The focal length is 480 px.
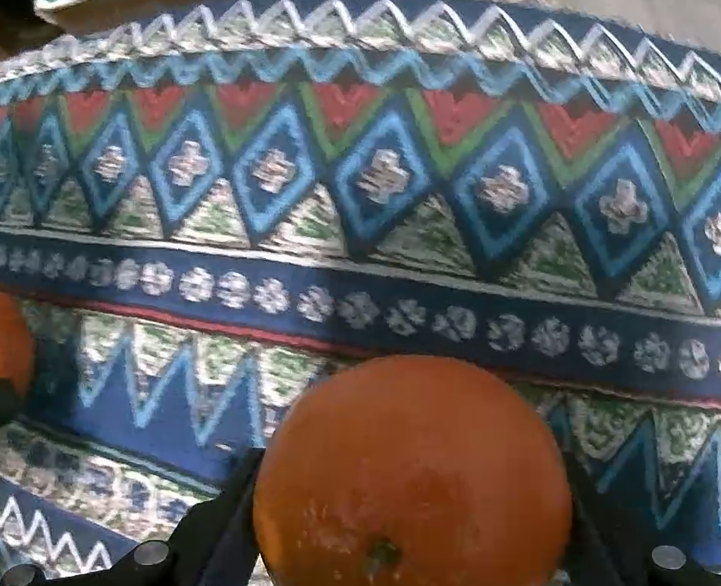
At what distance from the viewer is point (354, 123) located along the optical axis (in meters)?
0.146

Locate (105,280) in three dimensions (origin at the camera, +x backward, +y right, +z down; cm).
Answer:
(-16.2, -9.4, -0.6)

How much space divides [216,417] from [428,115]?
4.48 inches

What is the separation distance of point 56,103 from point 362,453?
7.43 inches

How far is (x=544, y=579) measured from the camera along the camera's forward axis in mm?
72

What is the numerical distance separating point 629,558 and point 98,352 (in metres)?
0.171

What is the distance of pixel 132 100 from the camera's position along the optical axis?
160 millimetres

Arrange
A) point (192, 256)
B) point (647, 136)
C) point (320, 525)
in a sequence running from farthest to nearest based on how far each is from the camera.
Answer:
1. point (192, 256)
2. point (647, 136)
3. point (320, 525)

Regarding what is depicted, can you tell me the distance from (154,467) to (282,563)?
0.290 ft

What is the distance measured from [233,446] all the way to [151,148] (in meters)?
0.108

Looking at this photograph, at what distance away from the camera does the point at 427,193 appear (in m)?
0.141

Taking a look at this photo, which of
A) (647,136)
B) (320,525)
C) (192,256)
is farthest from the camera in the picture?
(192,256)

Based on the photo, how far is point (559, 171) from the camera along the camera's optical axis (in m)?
0.131

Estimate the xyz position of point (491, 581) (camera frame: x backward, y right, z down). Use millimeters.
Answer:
(-67, 21, 47)

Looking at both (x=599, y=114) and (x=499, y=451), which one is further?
(x=599, y=114)

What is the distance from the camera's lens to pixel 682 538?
101 mm

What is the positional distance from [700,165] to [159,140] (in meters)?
0.180

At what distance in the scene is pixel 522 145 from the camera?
134mm

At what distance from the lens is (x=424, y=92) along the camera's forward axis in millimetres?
140

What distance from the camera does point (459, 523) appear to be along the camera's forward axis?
6.9 centimetres

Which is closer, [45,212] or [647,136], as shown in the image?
[647,136]

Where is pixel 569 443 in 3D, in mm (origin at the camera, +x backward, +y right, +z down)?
(-121, 58, 41)

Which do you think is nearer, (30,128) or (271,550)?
(271,550)
